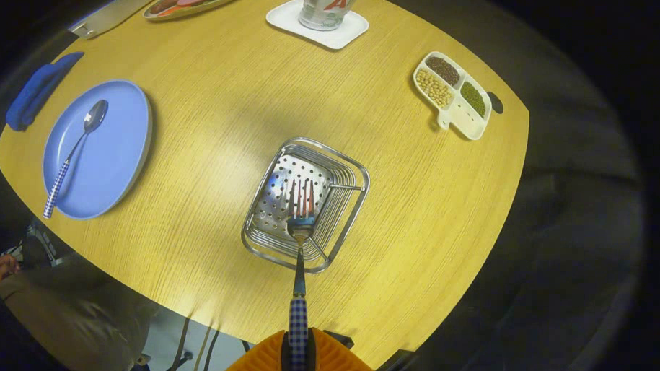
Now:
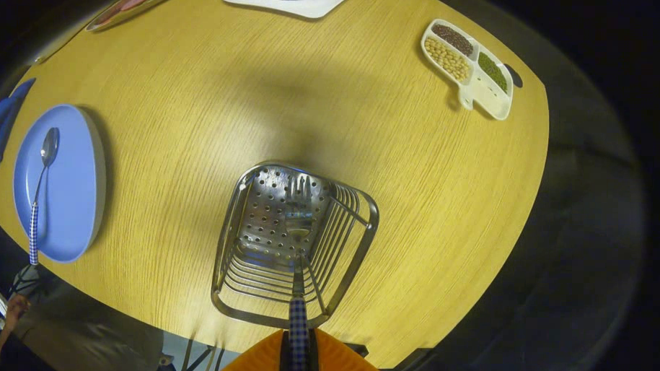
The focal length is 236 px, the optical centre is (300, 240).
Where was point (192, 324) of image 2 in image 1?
[192, 300]
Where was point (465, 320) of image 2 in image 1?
[445, 323]
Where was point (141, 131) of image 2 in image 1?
[188, 117]
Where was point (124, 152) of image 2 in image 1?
[168, 132]
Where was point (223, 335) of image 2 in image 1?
[221, 315]
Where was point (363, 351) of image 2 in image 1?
[348, 342]
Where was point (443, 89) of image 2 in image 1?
[427, 113]
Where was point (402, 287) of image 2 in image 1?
[386, 277]
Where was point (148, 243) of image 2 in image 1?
[170, 212]
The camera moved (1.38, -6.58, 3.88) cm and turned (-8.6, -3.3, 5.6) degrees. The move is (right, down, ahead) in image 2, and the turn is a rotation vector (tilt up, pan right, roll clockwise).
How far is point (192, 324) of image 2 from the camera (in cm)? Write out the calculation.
Same point in image 1: (192, 300)
Lens distortion: too large to triangulate
Depth ≈ 26.3 cm
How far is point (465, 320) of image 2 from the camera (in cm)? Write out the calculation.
Same point in image 1: (445, 323)
Lens distortion: too large to triangulate
Depth ≈ 31.9 cm
